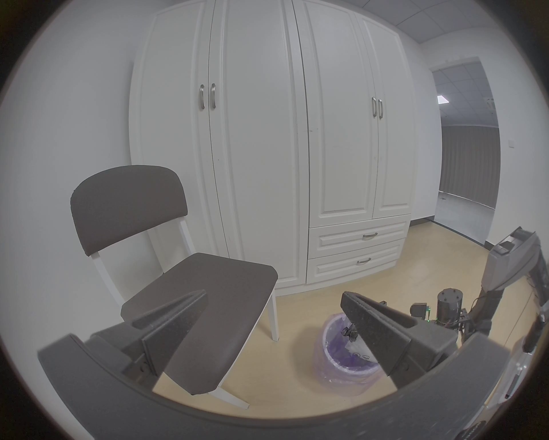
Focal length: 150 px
Estimate the distance from the camera to the spot at [319, 259]. Report lengths in cm. Write numbers in words.
seventy-nine centimetres
Report the depth value at the spot at [140, 234]. Report lengths in cm. Write numbers in words.
seventy centimetres
Please tell me the depth of the spot at [276, 262] as seen from the camera. Report lengths in cm. Write numbers in words.
seventy-five centimetres
i need the depth for the spot at [215, 108]
Report lengths in cm. Write numbers in words.
forty-eight centimetres
